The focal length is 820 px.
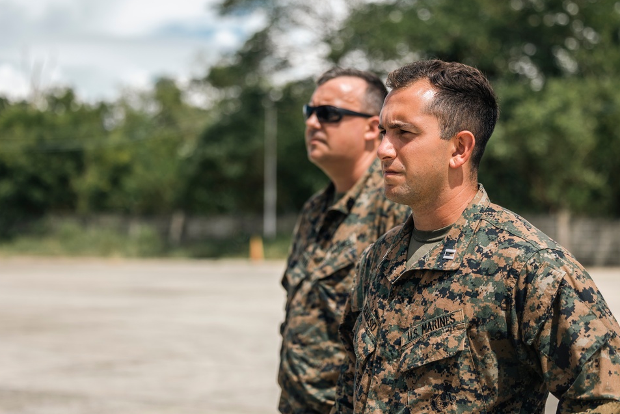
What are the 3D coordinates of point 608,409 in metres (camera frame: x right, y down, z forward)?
(0.62, 0.42, 1.70)

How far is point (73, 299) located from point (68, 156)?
2581 cm

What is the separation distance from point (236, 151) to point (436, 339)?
2965 centimetres

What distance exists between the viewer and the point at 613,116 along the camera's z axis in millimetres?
24958

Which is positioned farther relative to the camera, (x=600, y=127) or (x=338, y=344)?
(x=600, y=127)

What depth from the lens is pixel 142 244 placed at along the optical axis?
110 ft

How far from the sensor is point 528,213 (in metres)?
27.0

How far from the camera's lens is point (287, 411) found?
3.06 meters

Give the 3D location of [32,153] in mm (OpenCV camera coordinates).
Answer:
(-13187, -2523, 38890)

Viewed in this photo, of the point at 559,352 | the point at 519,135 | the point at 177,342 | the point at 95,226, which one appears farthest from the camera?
the point at 95,226

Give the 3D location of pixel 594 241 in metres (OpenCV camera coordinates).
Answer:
(9.15, 1.12, 26.41)

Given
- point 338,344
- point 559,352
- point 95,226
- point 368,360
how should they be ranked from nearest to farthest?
point 559,352, point 368,360, point 338,344, point 95,226

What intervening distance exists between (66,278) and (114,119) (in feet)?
130

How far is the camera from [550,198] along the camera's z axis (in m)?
25.9

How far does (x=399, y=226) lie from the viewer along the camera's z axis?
223 centimetres

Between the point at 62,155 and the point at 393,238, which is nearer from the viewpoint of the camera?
the point at 393,238

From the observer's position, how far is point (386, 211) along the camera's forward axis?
9.96 feet

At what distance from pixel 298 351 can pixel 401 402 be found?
1.08 m

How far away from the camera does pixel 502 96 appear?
973 inches

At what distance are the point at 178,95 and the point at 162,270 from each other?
3730cm

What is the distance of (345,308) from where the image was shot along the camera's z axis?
2355mm

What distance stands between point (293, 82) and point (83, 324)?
2084 cm
